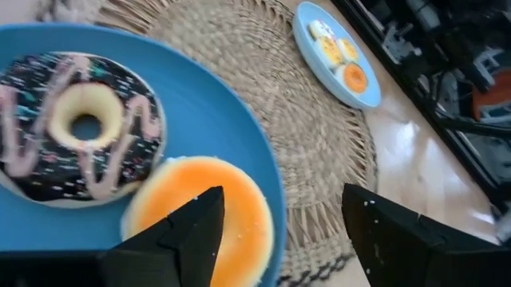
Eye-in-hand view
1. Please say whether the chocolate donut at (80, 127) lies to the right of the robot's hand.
No
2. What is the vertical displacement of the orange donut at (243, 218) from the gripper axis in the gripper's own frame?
Down: 3.3 cm
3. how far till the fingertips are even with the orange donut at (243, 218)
2.6 cm
